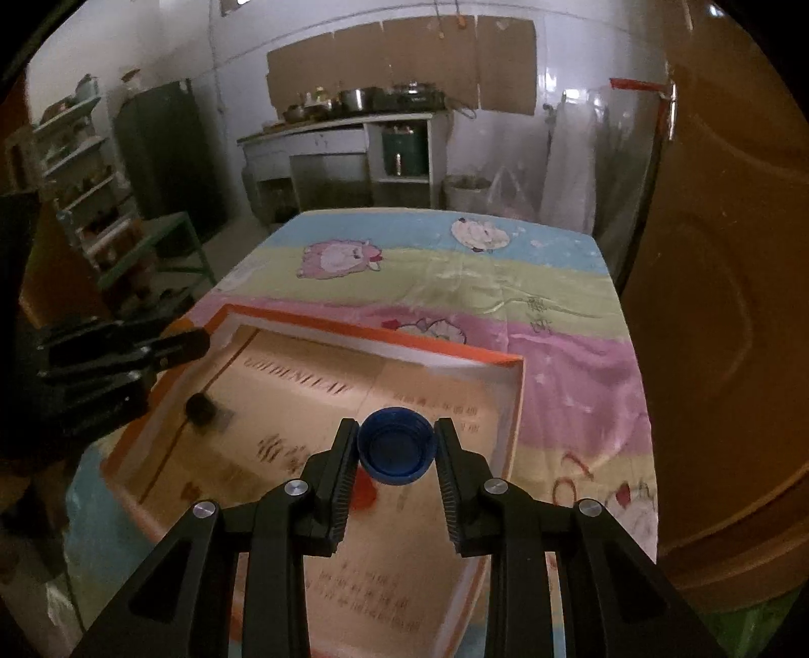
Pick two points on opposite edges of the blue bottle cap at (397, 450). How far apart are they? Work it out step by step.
Actual size ≈ 3.1 cm
Edge pixels: (390, 406), (404, 485)
Apparent size = √((404 − 390)² + (485 − 406)²) = 80 px
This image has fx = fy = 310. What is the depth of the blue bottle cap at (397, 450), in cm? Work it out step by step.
Distance from the camera = focal length × actual size / apparent size = 310 × 3.1 / 80 = 12.0 cm
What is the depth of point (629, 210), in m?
0.889
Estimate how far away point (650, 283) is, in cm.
64.6
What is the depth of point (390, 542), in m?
0.164
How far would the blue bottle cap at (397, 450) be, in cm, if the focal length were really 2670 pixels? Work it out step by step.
Distance from the camera = focal length × actual size / apparent size = 2670 × 3.1 / 80 = 103.5 cm
